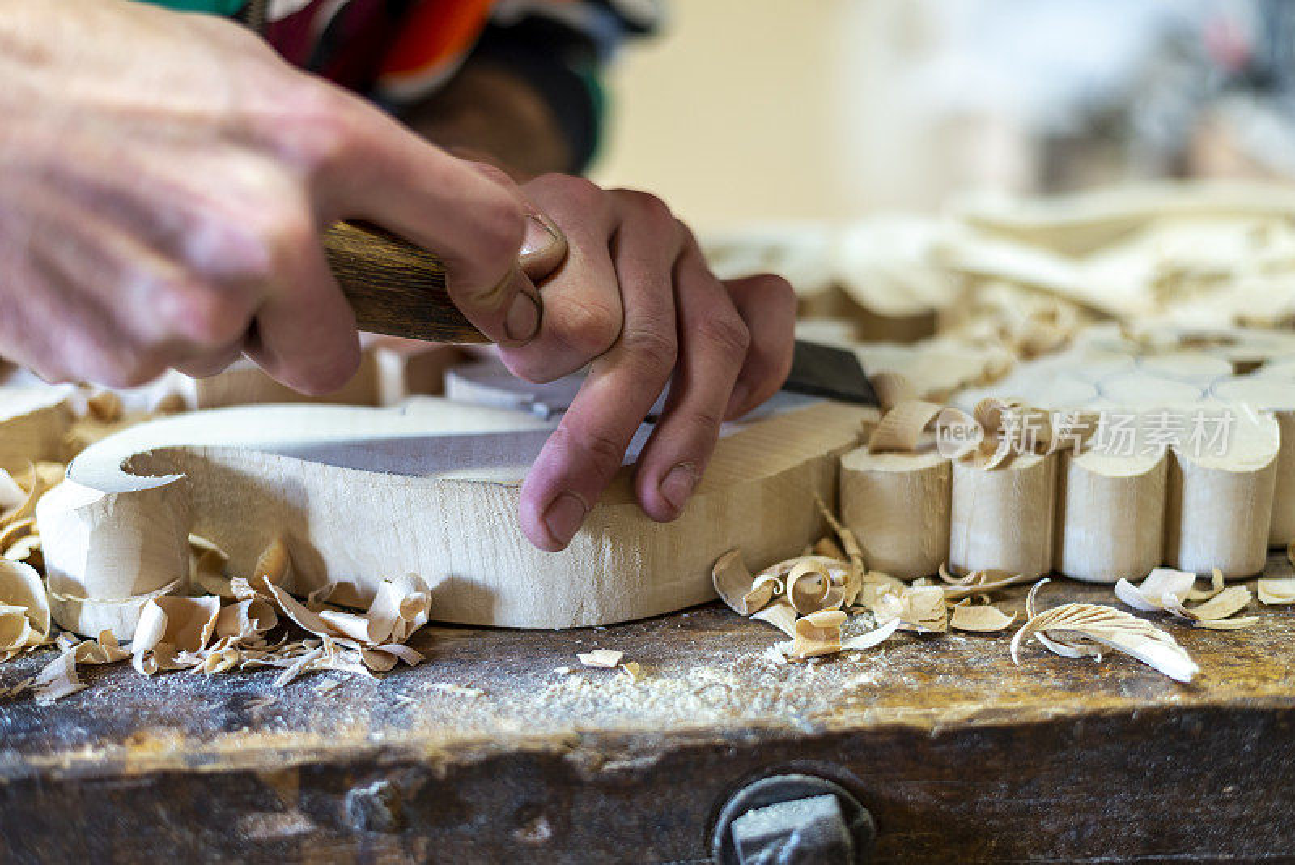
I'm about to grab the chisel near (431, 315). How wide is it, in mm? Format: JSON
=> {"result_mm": 22}
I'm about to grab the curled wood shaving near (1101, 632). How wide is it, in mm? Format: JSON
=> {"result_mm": 14}
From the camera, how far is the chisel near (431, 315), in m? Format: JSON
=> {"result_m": 0.469}
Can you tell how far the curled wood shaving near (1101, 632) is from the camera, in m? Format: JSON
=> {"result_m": 0.486}
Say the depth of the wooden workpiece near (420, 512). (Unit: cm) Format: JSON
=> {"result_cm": 50.0}
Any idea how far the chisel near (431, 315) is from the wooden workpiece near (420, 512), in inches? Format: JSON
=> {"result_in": 2.5}
